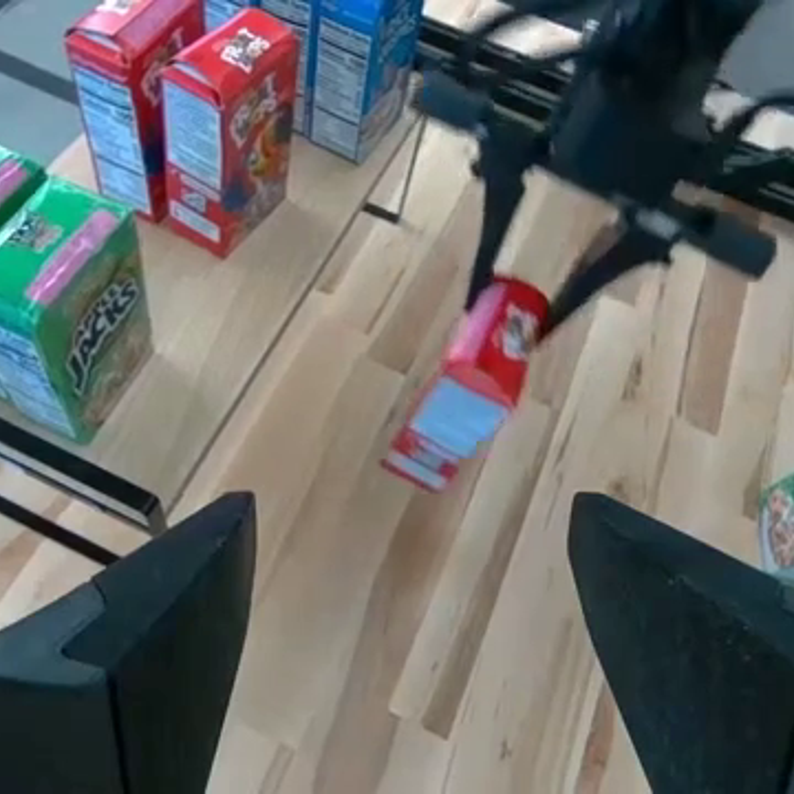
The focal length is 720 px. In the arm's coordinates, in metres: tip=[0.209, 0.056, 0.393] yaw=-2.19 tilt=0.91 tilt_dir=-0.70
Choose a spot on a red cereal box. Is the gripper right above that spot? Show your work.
Red cereal box: pixel (468, 400)
Going straight down, the gripper lands at: (308, 766)
Offset right in the picture ≈ 0.063 m
Offset up in the picture ≈ 0.146 m
Picture right, in the arm's axes = (cos(yaw), sin(yaw)) = (cos(-2.19), sin(-2.19)) = (-0.580, -0.814)
Picture up, in the arm's axes = (-sin(yaw), cos(yaw)) = (0.814, -0.580)
Move = offset right × picture right + offset up × picture up = 0.063 × (-0.580, -0.814) + 0.146 × (0.814, -0.580) = (0.082, -0.136) m
New position = tip + move = (0.209, 0.056) + (0.082, -0.136) = (0.291, -0.080) m
Length of the move = √(0.082² + (-0.136)²) = 0.159 m
Lined up (within 0.02 m)? 0.159 ≥ 0.02, so no
